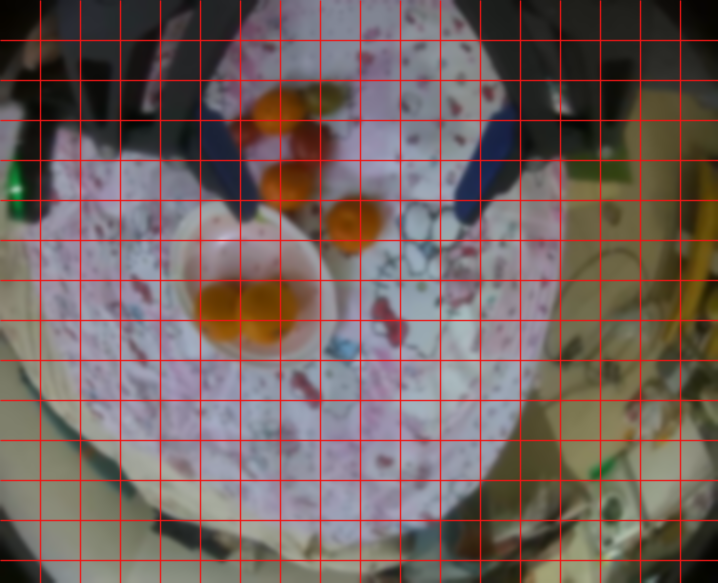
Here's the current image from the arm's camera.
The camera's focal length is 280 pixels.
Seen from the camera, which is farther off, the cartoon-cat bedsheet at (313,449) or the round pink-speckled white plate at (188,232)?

the cartoon-cat bedsheet

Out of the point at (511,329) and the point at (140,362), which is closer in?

the point at (511,329)

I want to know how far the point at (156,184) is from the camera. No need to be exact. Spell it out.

two hundred thirty-one millimetres

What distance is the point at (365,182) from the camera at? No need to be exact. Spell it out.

two hundred fourteen millimetres

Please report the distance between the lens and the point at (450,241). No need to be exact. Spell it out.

two hundred eleven millimetres

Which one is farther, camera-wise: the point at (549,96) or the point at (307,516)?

the point at (307,516)

